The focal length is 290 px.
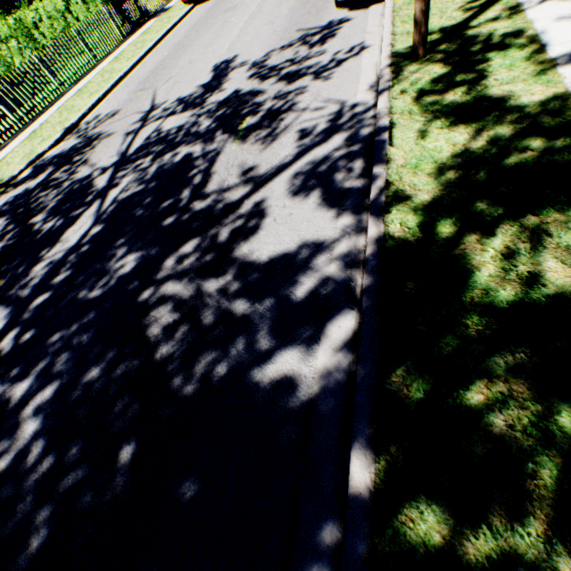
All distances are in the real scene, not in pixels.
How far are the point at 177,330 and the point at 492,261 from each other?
311 centimetres

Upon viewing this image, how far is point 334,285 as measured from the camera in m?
2.89

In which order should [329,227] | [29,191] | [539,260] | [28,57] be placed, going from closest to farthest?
1. [539,260]
2. [329,227]
3. [29,191]
4. [28,57]

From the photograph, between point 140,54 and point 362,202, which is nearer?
point 362,202

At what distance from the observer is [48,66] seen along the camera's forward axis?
36.3 feet

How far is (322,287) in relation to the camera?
2.92 m

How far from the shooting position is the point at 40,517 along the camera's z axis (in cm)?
247

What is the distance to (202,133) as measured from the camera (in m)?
5.73

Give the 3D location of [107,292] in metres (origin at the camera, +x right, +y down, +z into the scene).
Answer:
(-2.41, 0.09, 3.87)

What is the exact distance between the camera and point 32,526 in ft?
8.03

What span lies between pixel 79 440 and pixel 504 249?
14.1 ft

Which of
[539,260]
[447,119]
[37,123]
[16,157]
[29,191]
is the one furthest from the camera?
[37,123]

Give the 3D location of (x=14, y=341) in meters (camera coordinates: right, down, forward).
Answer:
(-3.68, 0.76, 3.88)

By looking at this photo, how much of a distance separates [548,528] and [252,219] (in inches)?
144

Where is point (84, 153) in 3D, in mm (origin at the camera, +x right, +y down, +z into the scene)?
(-5004, -3296, 7102)

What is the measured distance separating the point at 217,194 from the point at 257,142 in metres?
1.30

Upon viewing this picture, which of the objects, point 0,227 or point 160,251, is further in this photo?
point 0,227

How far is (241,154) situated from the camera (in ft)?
15.8

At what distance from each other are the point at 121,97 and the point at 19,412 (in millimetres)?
9495

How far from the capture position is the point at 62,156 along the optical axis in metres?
7.42

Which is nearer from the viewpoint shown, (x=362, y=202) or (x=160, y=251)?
(x=362, y=202)

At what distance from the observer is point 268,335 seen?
2795mm

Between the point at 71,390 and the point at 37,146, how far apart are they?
8.81 metres
